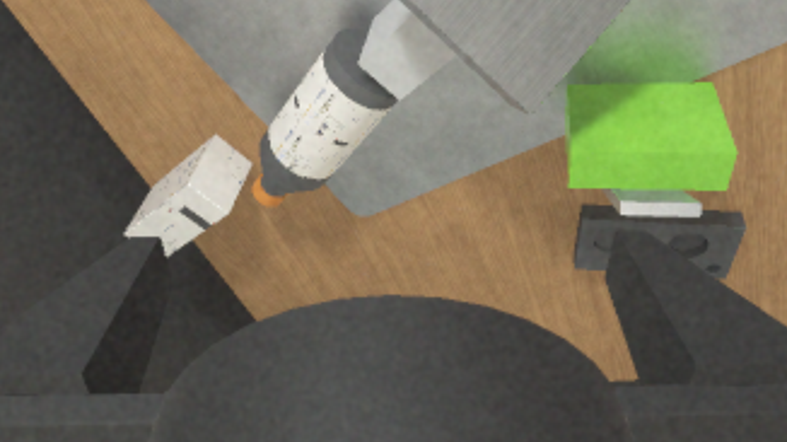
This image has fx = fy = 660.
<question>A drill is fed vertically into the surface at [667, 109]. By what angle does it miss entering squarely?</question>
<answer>about 90°</answer>
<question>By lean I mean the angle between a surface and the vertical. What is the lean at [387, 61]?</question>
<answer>about 89°</answer>
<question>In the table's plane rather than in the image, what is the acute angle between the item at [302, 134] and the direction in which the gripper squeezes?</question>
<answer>about 56°</answer>
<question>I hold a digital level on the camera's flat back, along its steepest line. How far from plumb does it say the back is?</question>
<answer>about 43°</answer>
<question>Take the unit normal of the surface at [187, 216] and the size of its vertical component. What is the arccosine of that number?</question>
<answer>about 0°</answer>
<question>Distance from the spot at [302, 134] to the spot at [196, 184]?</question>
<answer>about 12 cm</answer>
